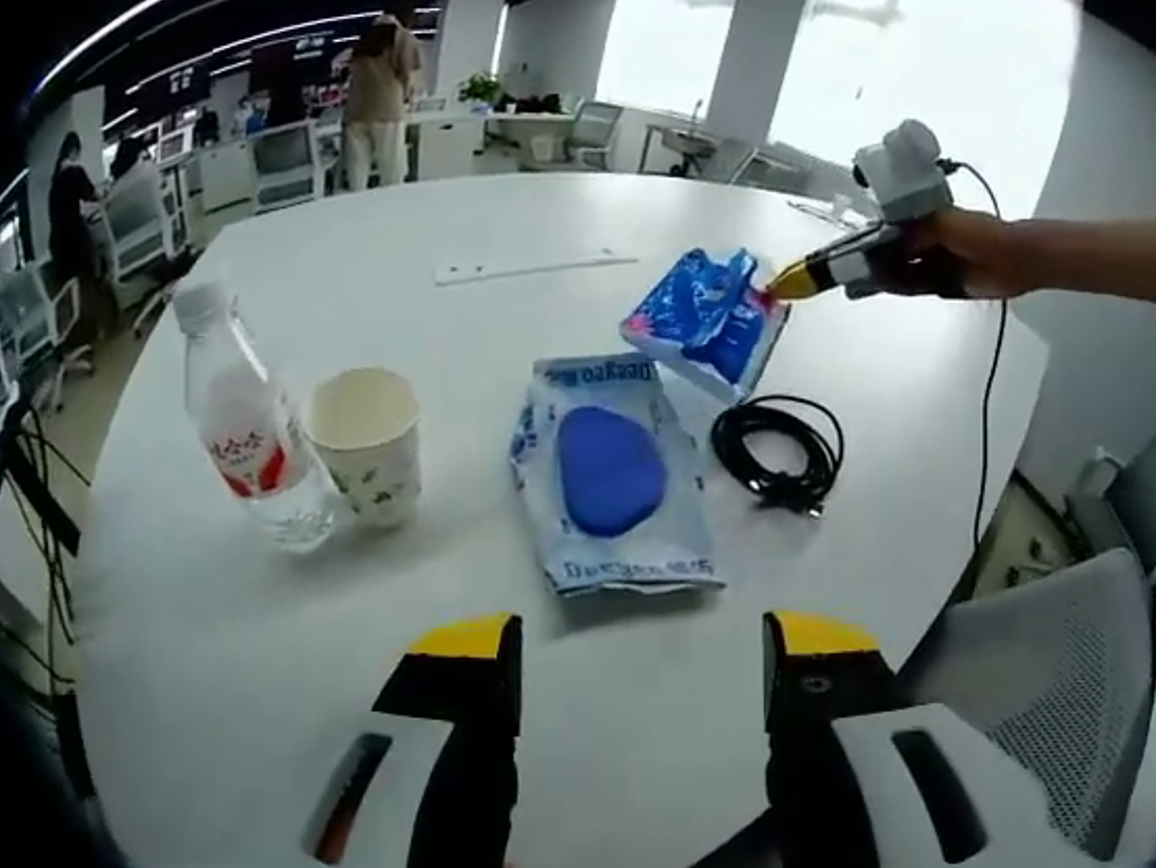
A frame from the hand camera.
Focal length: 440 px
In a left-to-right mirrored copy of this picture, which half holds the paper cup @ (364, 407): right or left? Right.
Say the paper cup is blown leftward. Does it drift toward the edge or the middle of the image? The edge.
